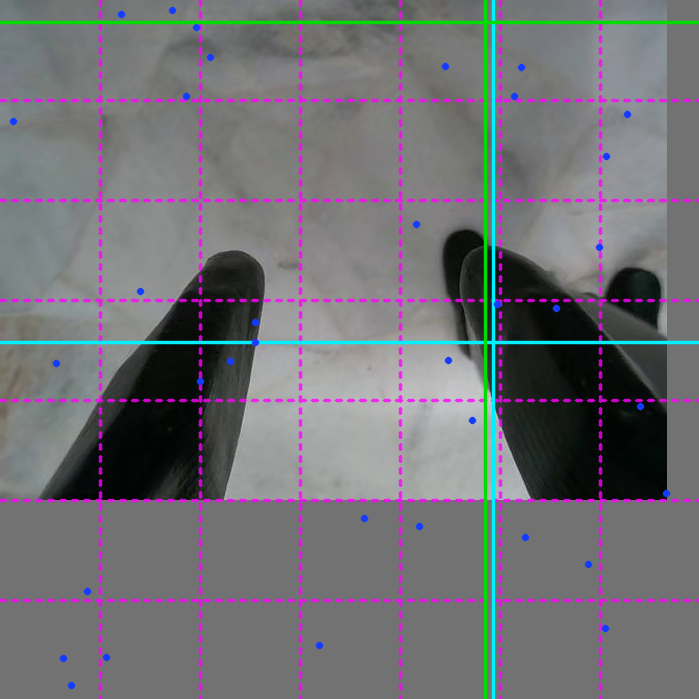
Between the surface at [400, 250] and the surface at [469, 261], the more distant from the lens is the surface at [400, 250].
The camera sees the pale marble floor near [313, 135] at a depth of 650 mm.
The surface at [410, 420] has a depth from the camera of 650 mm.
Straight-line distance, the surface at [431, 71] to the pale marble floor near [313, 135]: 201 mm.
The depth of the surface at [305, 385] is 664 mm.
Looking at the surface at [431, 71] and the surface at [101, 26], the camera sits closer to the surface at [431, 71].
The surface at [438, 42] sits 628 mm from the camera.
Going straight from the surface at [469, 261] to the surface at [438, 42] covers 622 mm.
